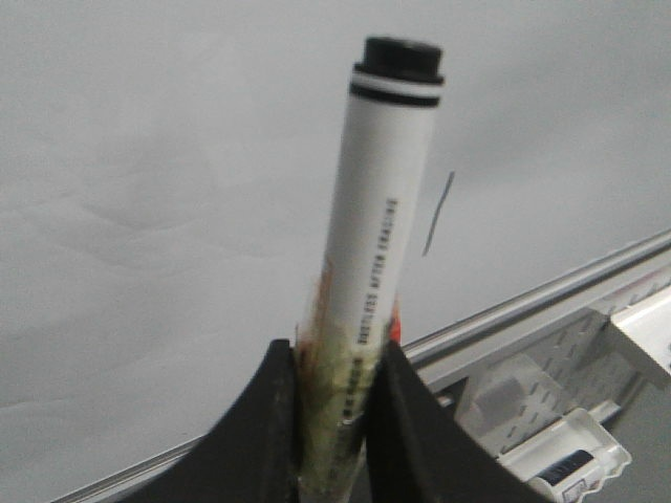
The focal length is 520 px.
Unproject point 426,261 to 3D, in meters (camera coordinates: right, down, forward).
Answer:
(0.051, 0.017, 0.293)

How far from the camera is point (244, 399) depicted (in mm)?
86

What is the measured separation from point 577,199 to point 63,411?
323 mm

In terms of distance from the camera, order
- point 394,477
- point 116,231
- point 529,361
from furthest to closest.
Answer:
1. point 529,361
2. point 116,231
3. point 394,477

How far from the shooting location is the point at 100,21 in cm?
14.0

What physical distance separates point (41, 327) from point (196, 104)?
0.317ft

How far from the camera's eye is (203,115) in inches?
6.68

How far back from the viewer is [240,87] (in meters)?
0.171

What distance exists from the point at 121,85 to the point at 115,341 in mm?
104

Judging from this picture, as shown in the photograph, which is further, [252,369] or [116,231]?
[252,369]

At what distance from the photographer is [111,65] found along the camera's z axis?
147mm

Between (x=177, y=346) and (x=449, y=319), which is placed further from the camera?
(x=449, y=319)

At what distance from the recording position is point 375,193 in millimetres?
78

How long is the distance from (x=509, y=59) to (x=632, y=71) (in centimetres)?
11.5

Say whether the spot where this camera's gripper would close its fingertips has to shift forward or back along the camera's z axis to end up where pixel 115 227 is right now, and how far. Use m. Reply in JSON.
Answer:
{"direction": "forward", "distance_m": 0.060}

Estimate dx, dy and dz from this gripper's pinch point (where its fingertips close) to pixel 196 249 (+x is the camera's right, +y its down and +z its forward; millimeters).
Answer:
(-53, -26, 83)

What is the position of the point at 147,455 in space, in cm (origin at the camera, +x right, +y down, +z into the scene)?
(-9.4, 11.2, 26.1)

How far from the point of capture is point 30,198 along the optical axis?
6.15 inches

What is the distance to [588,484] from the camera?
0.661 metres

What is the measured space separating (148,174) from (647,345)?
584mm

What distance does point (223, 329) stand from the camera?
0.235 metres

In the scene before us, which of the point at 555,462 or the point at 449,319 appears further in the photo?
the point at 555,462

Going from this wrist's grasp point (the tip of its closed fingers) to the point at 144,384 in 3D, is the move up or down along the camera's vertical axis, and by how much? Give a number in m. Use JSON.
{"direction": "down", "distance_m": 0.034}

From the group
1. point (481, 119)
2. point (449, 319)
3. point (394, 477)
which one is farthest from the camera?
point (449, 319)

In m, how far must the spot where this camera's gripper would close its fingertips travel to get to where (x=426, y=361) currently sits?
0.293

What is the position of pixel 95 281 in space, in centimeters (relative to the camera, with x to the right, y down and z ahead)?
(-8.5, 1.8, 18.4)
